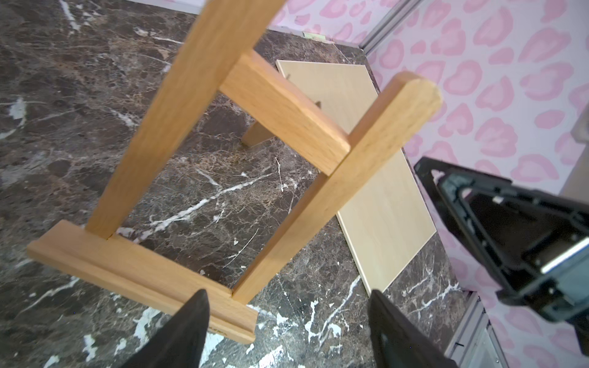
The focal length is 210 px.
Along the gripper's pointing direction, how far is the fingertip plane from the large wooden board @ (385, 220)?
about 29.0 centimetres
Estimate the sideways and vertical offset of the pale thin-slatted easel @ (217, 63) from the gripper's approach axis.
left: 3.3 centimetres, up: 9.1 centimetres
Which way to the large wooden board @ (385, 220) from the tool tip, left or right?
right
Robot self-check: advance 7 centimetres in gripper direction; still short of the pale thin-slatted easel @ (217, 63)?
no
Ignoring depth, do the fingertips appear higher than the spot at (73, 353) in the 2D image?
yes
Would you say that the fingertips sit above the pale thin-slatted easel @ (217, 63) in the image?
no
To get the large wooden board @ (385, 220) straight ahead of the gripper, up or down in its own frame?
down
